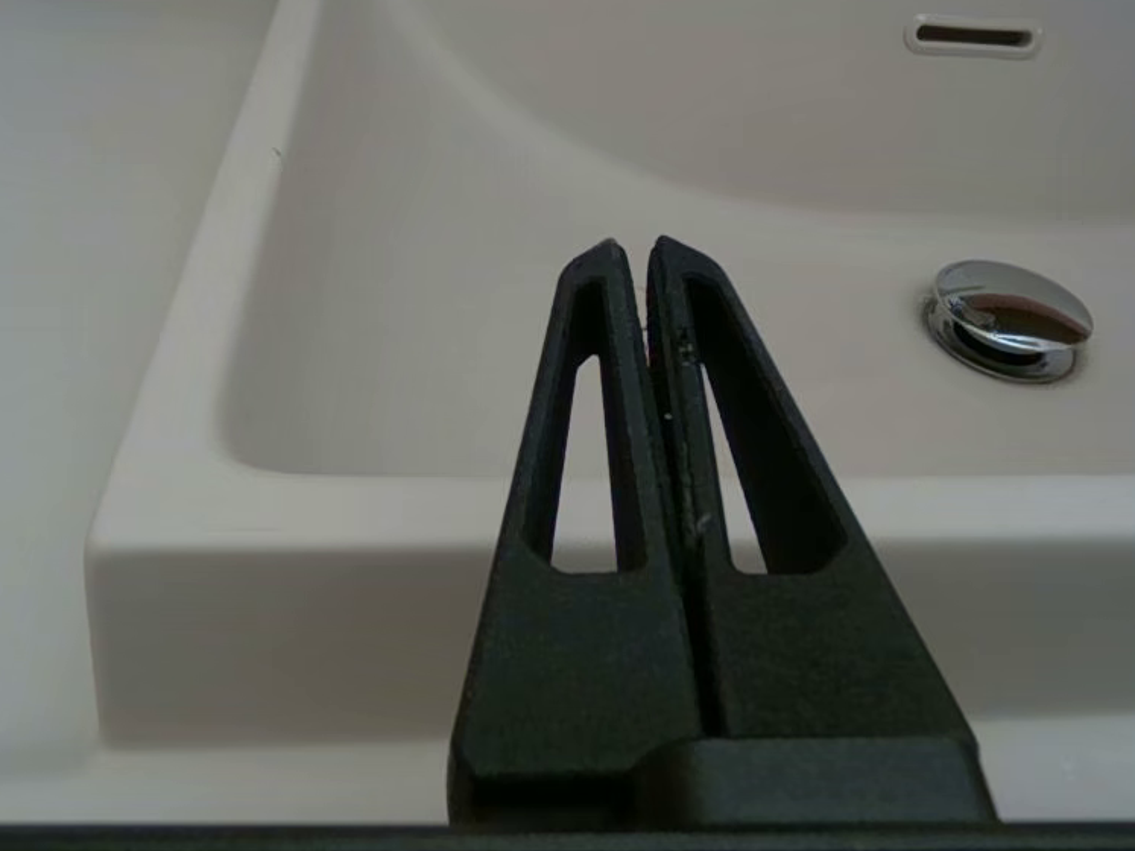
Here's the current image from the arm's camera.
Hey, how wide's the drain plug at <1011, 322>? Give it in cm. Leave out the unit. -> 6
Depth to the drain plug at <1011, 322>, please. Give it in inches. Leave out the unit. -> 16
